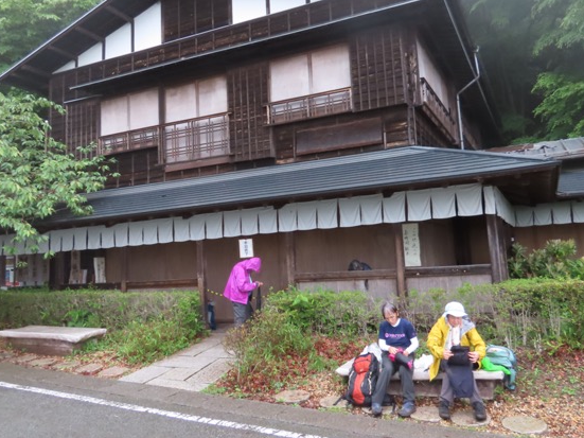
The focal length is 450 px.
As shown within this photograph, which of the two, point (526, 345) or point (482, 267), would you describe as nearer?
point (526, 345)

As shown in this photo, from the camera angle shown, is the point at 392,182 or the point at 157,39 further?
the point at 157,39

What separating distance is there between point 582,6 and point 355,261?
13.6 meters

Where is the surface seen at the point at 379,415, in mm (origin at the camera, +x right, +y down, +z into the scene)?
(1050, 2332, 5481)

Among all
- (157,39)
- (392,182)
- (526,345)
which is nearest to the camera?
(526,345)

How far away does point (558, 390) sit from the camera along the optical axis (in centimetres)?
571

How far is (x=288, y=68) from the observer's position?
1171 cm

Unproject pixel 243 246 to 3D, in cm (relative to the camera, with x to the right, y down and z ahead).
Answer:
(-115, 64, 1065)

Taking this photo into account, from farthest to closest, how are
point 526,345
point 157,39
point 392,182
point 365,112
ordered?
point 157,39, point 365,112, point 392,182, point 526,345

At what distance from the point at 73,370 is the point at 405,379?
19.2 ft

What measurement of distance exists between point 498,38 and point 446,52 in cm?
1231

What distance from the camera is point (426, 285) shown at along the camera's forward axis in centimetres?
918

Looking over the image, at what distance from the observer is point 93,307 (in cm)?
1048

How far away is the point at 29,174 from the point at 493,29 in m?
22.0

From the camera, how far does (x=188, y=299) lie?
9940 millimetres

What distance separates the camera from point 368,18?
413 inches

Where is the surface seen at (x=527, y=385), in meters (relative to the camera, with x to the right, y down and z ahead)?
(3.03, 2.14, 5.90)

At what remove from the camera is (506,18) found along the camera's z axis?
2123 centimetres

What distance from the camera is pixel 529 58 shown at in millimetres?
22979

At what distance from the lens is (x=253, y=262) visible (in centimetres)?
915

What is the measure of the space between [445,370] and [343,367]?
1407 millimetres

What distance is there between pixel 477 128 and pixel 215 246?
556 inches

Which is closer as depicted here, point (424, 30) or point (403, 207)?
point (403, 207)
